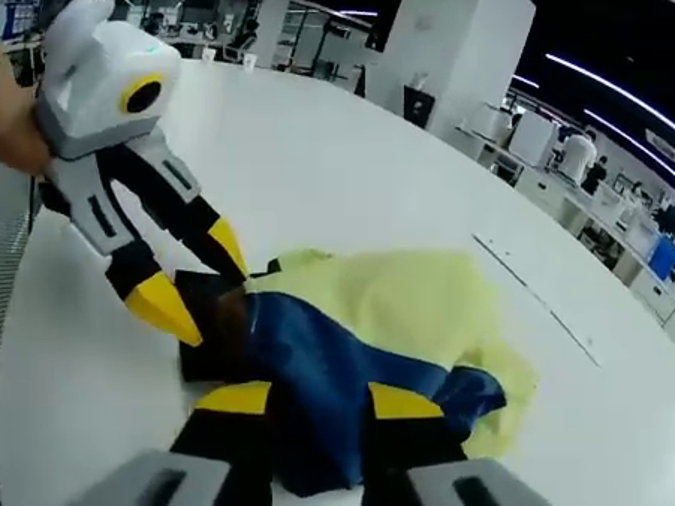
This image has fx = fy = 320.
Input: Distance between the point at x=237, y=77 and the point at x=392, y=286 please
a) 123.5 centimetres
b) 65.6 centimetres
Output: a)
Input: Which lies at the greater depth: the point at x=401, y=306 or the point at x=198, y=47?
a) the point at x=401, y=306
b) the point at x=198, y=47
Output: b)
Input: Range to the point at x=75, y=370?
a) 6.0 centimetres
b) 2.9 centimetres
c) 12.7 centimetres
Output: c)
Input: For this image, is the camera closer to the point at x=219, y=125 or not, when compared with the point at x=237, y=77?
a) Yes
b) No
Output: a)
